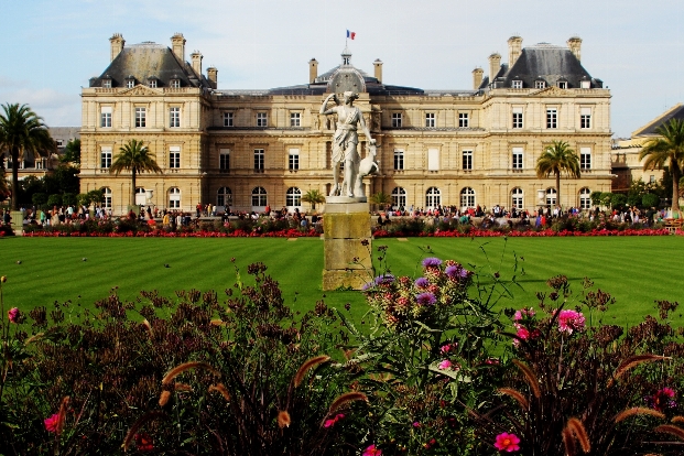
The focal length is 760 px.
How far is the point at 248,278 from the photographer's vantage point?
48.2 ft

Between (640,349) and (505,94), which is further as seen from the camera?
(505,94)

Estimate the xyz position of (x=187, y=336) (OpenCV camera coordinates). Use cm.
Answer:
(-111, 78, 559)

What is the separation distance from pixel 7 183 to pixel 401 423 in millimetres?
55015

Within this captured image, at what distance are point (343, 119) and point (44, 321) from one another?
10119 mm

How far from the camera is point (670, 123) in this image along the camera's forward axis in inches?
1971

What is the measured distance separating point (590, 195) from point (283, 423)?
66.4 m

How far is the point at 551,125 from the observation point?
66.1 meters

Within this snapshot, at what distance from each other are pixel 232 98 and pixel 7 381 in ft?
223

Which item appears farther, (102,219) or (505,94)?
(505,94)

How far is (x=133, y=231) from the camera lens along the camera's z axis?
1359 inches

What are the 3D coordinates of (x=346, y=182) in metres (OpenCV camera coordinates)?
(0.09, -0.90, 15.00)

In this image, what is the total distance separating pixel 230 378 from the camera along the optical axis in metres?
4.34

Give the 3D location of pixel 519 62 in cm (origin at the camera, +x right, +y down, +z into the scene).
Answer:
(1575, -1472, 6667)

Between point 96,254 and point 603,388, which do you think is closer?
point 603,388

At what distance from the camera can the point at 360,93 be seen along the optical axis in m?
66.2

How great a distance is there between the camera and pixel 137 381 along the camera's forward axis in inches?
200

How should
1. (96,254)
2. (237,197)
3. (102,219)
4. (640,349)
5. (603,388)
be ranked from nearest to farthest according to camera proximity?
(603,388) → (640,349) → (96,254) → (102,219) → (237,197)

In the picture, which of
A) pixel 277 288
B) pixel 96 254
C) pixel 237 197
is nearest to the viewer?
pixel 277 288

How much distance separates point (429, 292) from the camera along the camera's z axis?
4.67 metres

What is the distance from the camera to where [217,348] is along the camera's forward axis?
5204 mm

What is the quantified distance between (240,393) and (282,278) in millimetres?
11555

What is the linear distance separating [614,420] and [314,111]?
6856 cm
